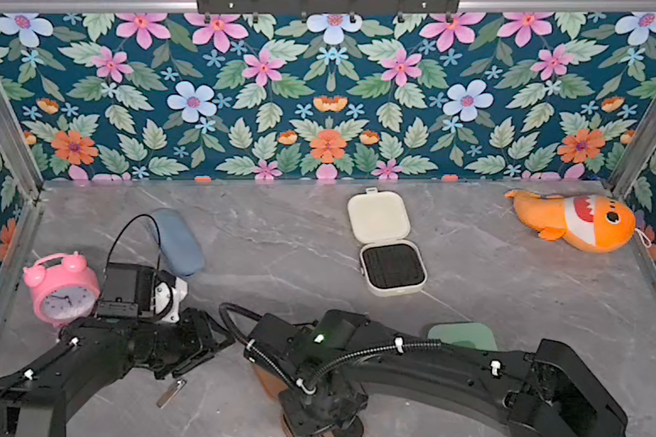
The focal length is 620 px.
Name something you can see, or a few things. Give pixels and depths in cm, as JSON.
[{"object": "cream clipper case", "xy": [392, 264], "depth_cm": 109.8}, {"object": "orange clownfish plush toy", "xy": [588, 223], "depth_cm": 106.0}, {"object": "black hook rail", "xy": [354, 4], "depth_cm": 93.6}]
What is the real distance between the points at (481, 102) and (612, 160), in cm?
33.2
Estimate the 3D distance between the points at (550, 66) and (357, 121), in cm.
34.7
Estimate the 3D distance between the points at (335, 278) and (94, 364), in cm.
54.6
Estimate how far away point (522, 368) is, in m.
0.530
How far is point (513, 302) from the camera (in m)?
1.056
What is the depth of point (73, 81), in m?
1.088
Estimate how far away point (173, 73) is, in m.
1.070
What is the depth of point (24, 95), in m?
1.107
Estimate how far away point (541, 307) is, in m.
1.056
